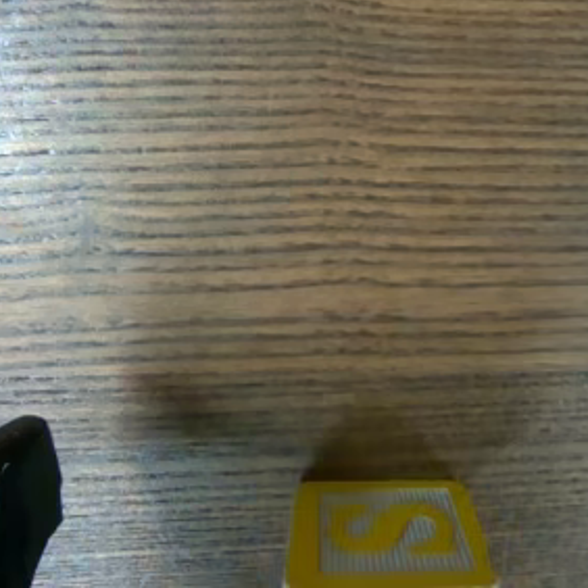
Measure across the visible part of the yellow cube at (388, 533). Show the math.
Real size ≈ 2.9 cm
Edge pixels: (292, 533), (482, 533)
Apparent size = 482 - 292 = 190 px
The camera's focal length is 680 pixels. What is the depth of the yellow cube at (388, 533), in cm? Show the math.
Distance = focal length * real size / apparent size = 680 * 2.9 / 190 = 10.4 cm
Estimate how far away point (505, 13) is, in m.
0.114
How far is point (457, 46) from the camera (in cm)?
11.4
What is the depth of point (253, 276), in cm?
11.5
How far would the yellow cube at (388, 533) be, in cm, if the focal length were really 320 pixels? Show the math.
Distance = focal length * real size / apparent size = 320 * 2.9 / 190 = 4.9 cm
